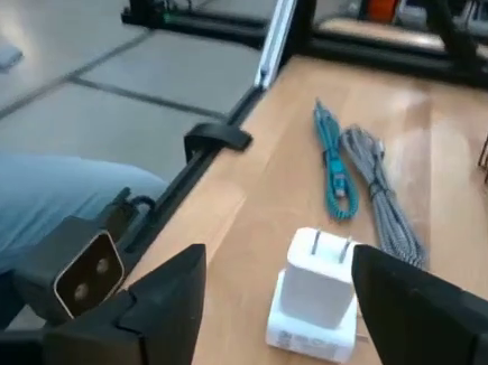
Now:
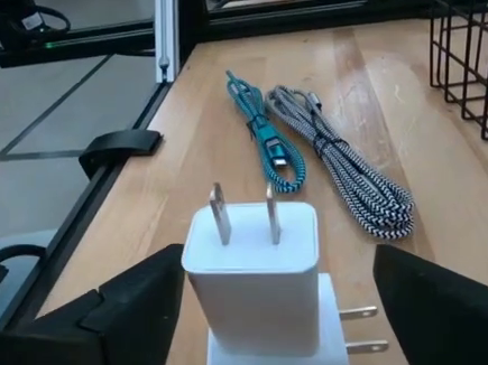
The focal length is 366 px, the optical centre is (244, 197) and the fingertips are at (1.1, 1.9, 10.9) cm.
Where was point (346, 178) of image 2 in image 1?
[385, 222]
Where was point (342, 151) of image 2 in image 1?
[389, 201]
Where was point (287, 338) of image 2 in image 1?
[323, 316]
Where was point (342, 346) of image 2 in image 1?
[353, 333]
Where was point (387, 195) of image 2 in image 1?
[412, 246]
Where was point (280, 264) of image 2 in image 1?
[339, 275]
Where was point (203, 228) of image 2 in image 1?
[302, 242]
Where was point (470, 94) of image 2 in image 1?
out of view
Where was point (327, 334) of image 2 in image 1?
[346, 321]
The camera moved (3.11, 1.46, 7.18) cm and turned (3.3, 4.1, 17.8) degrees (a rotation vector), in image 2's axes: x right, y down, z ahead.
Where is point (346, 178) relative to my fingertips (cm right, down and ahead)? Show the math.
Match in image 1: (385, 222)
Lens distortion: small
Without the rotation = (385, 222) rotated by (-3.3, -4.1, -17.8) degrees = (360, 203)
Parallax in y = 203 − 178 = 25 px
Pixels from centre = 203 − 197 = 6 px
Depth = (focal length × move down − pixels from centre × move ahead) ÷ parallax = (366 × 1.46 − 6 × 7.18) ÷ 25 = (534.36 − 43.08) ÷ 25 = 491.28 ÷ 25 = 19.7 cm
Right of the camera = (x − centre x) × depth ÷ focal length = (346 − 244) × 19.7 ÷ 366 = 5.5 cm
Down from the camera = (y − centre y) × depth ÷ focal length = (178 − 197) × 19.7 ÷ 366 = -1.0 cm
From the fingertips = (right, down, depth) − fingertips = (5.5, -1.0, 19.7) − (1.1, 1.9, 10.9) = (4.4, -2.9, 8.8) cm
If I closed now, would that point be between the fingertips? no
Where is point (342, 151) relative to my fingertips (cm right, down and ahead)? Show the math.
Match in image 1: (389, 201)
Lens distortion: small
Without the rotation = (389, 201) rotated by (-3.3, -4.1, -17.8) degrees = (357, 182)
Parallax in y = 182 − 151 = 31 px
Pixels from centre = 182 − 197 = -15 px
Depth = (focal length × move down − pixels from centre × move ahead) ÷ parallax = (366 × 1.46 − (-15) × 7.18) ÷ 31 = (534.36 − (-107.7)) ÷ 31 = 642.06 ÷ 31 = 20.7 cm
Right of the camera = (x − centre x) × depth ÷ focal length = (342 − 244) × 20.7 ÷ 366 = 5.5 cm
Down from the camera = (y − centre y) × depth ÷ focal length = (151 − 197) × 20.7 ÷ 366 = -2.6 cm
From the fingertips = (right, down, depth) − fingertips = (5.5, -2.6, 20.7) − (1.1, 1.9, 10.9) = (4.4, -4.5, 9.8) cm
If I closed now, would that point be between the fingertips? no
